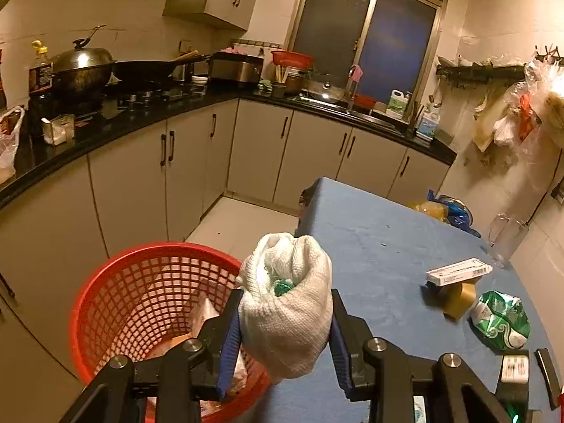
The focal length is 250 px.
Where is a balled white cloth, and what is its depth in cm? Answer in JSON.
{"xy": [287, 306], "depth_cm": 9.3}
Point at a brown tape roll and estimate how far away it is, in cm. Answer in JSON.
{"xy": [458, 299], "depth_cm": 33.4}
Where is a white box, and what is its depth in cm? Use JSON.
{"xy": [458, 272], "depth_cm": 34.9}
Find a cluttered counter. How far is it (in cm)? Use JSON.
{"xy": [80, 137], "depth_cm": 46.3}
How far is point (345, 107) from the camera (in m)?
1.731
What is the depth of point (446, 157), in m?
1.387
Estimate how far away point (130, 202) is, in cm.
76.1
